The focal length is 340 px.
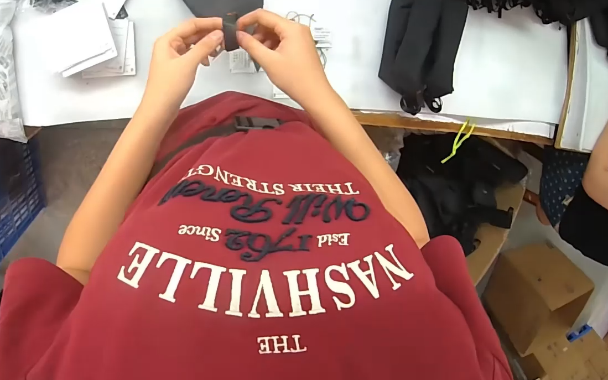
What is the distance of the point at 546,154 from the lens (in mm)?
988

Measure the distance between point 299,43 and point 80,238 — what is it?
1.042ft

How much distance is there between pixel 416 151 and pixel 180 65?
0.866 m

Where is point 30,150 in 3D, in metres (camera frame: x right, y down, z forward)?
(-1.219, -0.166, 1.164)

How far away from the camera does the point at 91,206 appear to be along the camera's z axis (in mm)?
313

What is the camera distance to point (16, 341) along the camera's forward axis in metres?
0.154

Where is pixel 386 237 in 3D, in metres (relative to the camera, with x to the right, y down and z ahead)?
(0.058, 0.033, 0.230)

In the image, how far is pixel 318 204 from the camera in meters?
0.244

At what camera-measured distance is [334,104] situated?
0.355 meters

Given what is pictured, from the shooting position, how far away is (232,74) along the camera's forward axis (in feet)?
1.690

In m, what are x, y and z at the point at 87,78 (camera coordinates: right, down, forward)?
(-0.353, -0.188, 0.461)

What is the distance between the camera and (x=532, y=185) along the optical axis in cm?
102.9

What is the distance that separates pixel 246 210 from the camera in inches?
8.99

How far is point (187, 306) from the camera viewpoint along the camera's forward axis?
0.169 metres
